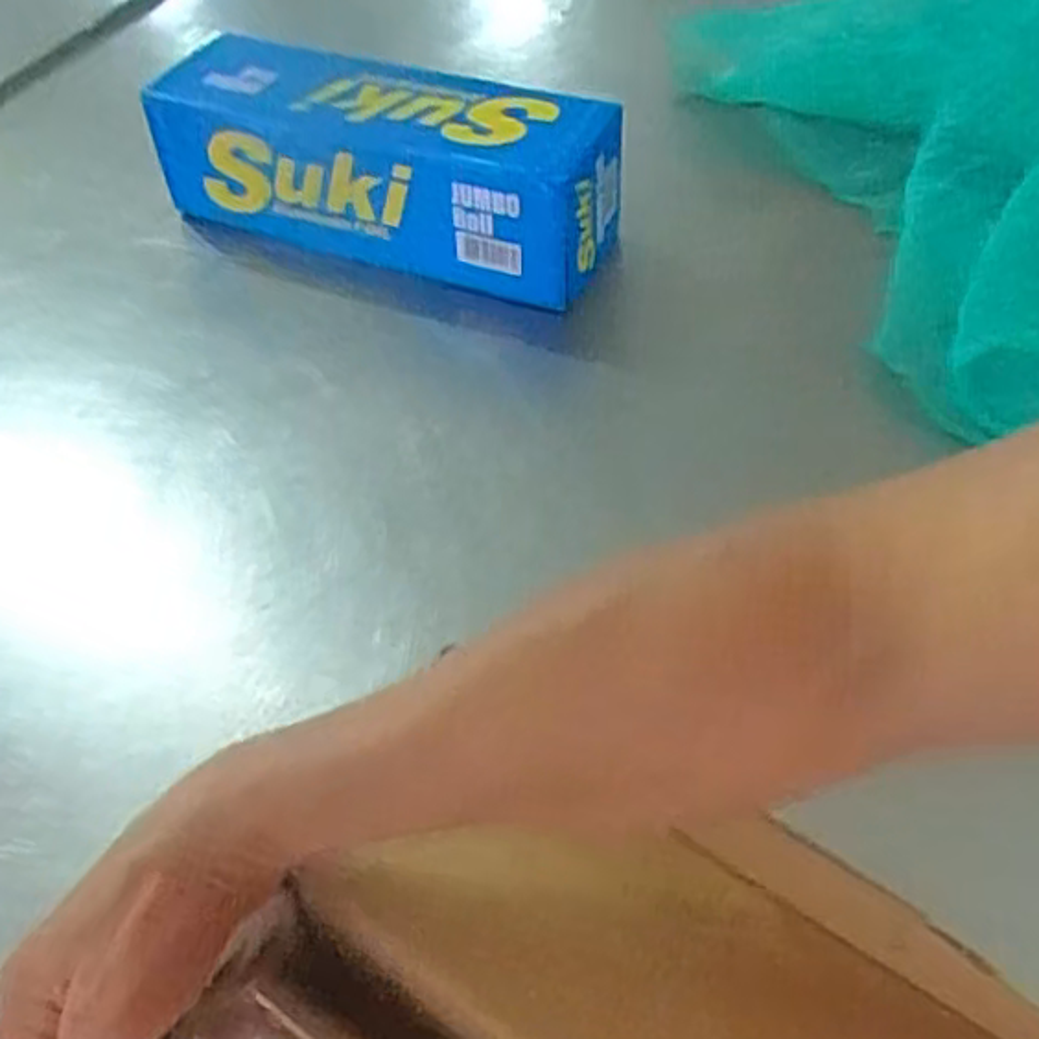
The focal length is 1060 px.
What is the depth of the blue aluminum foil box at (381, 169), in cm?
79.7
